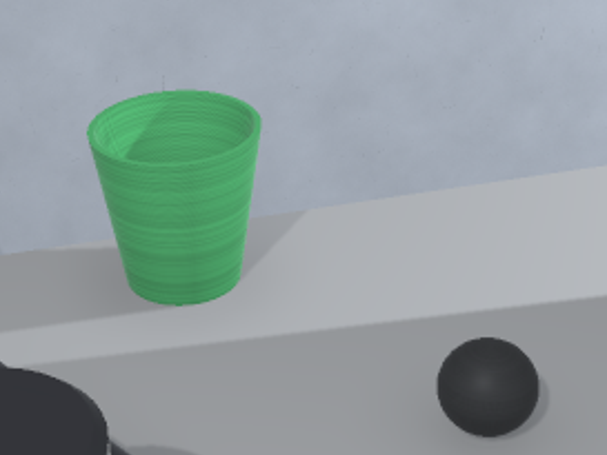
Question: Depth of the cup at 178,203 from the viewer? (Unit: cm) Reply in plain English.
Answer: 58 centimetres from the camera.

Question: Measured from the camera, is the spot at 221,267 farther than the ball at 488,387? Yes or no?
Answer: yes

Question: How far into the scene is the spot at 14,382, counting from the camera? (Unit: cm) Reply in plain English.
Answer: It's about 39 centimetres away.

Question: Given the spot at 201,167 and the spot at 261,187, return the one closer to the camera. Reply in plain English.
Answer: The spot at 201,167 is closer.

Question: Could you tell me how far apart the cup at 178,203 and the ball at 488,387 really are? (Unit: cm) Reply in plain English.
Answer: It comes to 16 centimetres.

